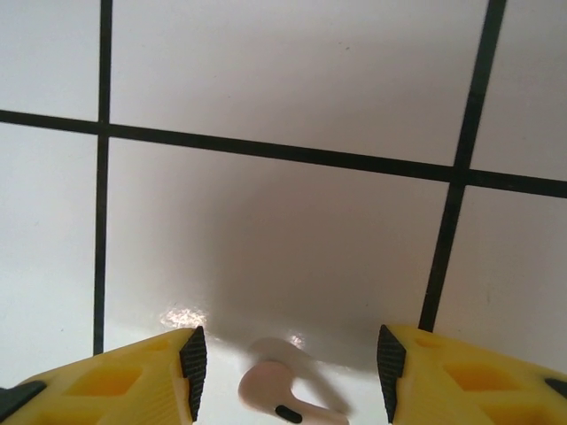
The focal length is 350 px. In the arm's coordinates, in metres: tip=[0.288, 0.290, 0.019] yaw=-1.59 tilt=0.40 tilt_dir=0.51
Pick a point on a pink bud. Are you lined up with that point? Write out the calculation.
Pink bud: at (270, 390)
Where the gripper would land: (296, 330)
Gap right in the picture ~ -0.007 m
Gap up in the picture ~ -0.017 m
Picture right, in the arm's axes = (cos(yaw), sin(yaw)) = (cos(-1.59), sin(-1.59)) = (-0.019, -1.000)
Picture up, in the arm's axes = (-sin(yaw), cos(yaw)) = (1.000, -0.019)
Move = gap right * picture right + gap up * picture up = -0.007 * (-0.019, -1.000) + (-0.017) * (1.000, -0.019) = (-0.017, 0.007) m
New position = tip + move = (0.288, 0.290) + (-0.017, 0.007) = (0.271, 0.297) m
Length of the move = sqrt((-0.017)**2 + 0.007**2) = 0.018 m
Lined up (within 0.02 m)? 0.018 < 0.02, so yes
